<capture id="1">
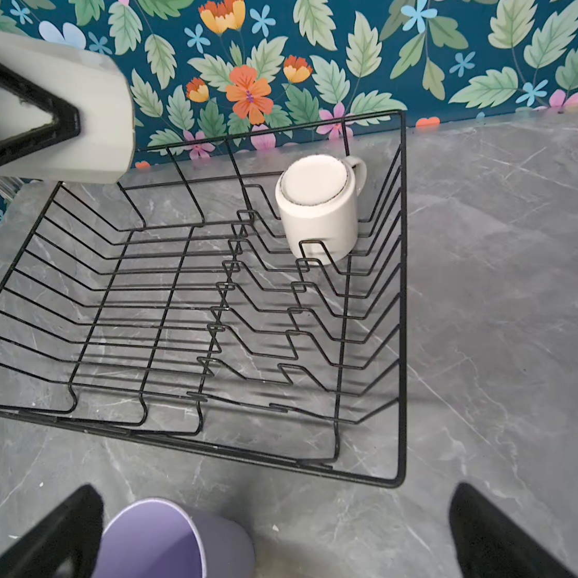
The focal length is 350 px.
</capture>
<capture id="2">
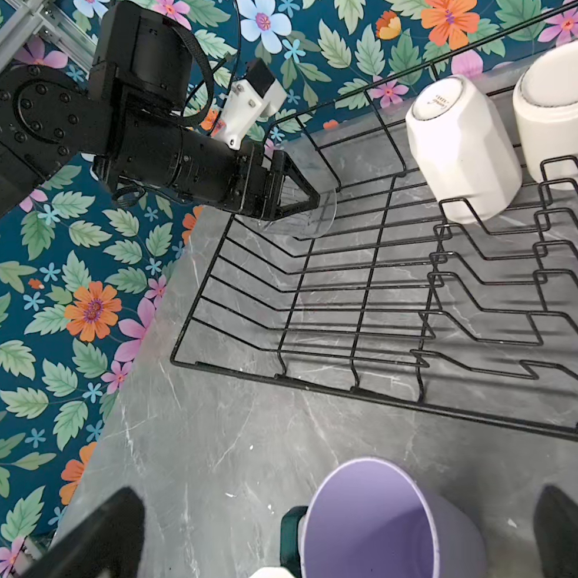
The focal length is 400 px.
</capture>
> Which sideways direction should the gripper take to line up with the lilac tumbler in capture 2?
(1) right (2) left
1
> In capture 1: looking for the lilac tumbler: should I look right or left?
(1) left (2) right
1
